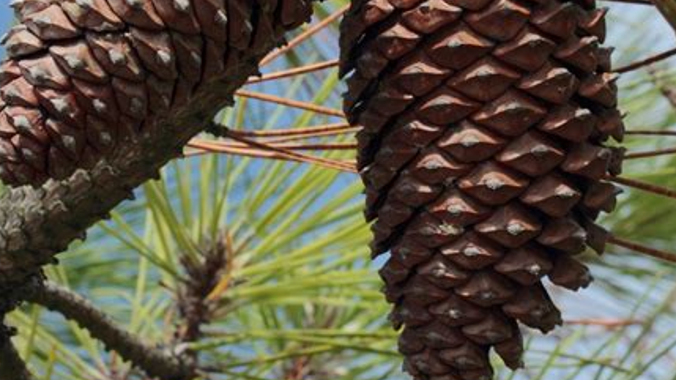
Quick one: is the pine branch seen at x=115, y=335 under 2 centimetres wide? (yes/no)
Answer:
Yes
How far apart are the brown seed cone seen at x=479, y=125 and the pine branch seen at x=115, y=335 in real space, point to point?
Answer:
Roughly 18 centimetres
